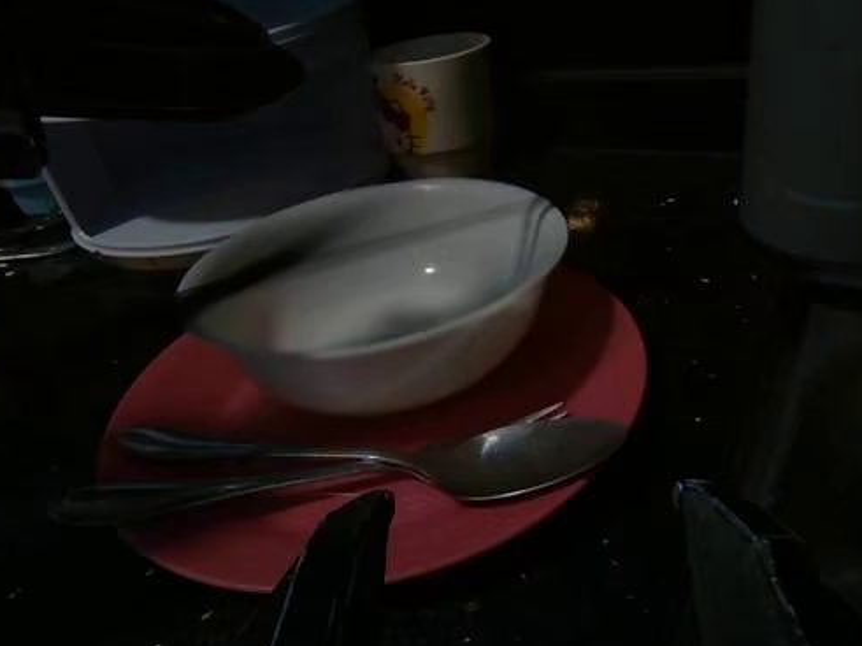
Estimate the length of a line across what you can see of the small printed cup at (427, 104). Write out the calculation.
Real size ≈ 7.3 cm
Endpoints: (379, 106), (489, 102)
Size in the image = √((489 − 379)² + (106 − 102)²) = 110 px
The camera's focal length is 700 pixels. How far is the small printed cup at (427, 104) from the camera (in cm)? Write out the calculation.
Depth = focal length × real size ÷ size in the image = 700 × 7.3 ÷ 110 = 46.5 cm
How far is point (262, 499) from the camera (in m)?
0.242
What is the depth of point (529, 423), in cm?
24.1
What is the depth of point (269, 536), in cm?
22.6
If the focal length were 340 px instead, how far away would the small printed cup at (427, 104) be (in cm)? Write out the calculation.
Depth = focal length × real size ÷ size in the image = 340 × 7.3 ÷ 110 = 22.6 cm
